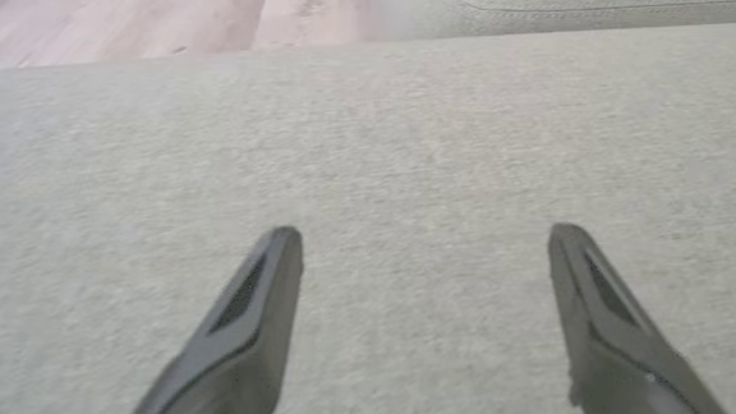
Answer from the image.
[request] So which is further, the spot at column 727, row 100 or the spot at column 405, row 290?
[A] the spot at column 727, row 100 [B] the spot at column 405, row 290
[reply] A
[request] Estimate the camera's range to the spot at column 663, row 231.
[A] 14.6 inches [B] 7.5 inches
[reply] B
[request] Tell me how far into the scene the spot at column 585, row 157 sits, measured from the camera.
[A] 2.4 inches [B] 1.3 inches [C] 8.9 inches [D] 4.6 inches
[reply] C
